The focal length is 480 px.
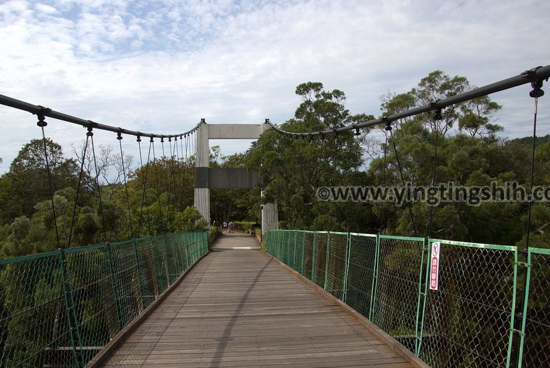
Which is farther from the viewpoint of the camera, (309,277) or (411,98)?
(411,98)

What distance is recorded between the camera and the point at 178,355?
12.8 feet

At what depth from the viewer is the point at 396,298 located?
4669 mm

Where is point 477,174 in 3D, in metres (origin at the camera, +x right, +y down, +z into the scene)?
(5.72, -0.26, 13.75)

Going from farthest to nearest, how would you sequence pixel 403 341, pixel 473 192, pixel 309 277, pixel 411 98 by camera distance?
pixel 411 98, pixel 473 192, pixel 309 277, pixel 403 341

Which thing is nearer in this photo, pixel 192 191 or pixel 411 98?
pixel 411 98

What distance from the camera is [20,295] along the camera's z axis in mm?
3567

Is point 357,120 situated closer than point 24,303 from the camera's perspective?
No

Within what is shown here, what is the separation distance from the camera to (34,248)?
1500cm

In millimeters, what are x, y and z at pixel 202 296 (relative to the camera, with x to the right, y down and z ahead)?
(-1075, 1679, 7109)

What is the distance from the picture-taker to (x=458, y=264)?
13.9ft

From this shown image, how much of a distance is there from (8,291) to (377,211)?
1379 cm

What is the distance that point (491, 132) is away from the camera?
24619 millimetres

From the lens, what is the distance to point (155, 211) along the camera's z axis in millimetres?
20238

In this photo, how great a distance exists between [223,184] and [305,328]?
73.1 ft

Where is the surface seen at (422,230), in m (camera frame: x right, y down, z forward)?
(3.86, 1.22, 12.71)

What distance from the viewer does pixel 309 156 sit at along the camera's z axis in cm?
2017

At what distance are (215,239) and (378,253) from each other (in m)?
28.3

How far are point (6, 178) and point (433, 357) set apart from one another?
1290 inches

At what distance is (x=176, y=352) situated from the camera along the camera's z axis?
4007 millimetres

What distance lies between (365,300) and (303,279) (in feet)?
9.17

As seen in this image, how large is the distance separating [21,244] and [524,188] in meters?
15.8

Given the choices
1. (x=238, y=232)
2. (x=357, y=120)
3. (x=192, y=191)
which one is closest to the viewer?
(x=357, y=120)
